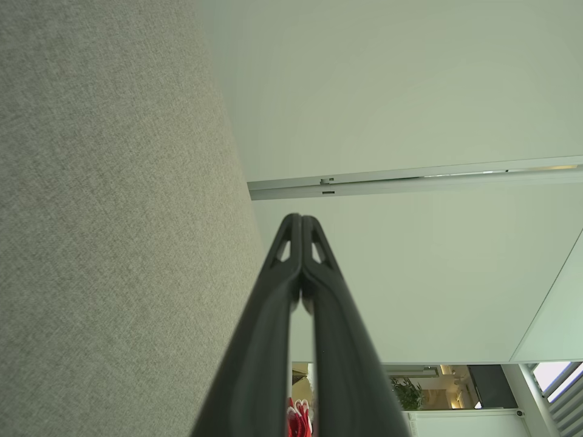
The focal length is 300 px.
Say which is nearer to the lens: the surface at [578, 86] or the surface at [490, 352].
The surface at [578, 86].
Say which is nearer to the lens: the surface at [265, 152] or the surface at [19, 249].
The surface at [19, 249].
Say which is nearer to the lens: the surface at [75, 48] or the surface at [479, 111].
The surface at [75, 48].
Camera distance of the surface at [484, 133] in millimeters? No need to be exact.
595 millimetres.
